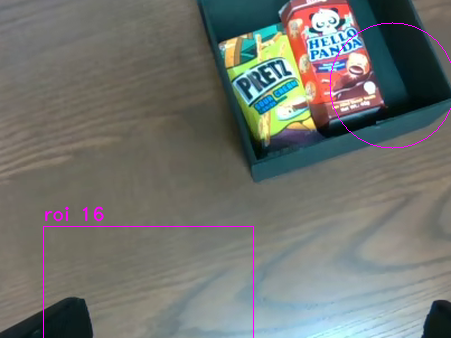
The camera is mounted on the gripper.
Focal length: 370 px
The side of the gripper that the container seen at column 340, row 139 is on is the right.
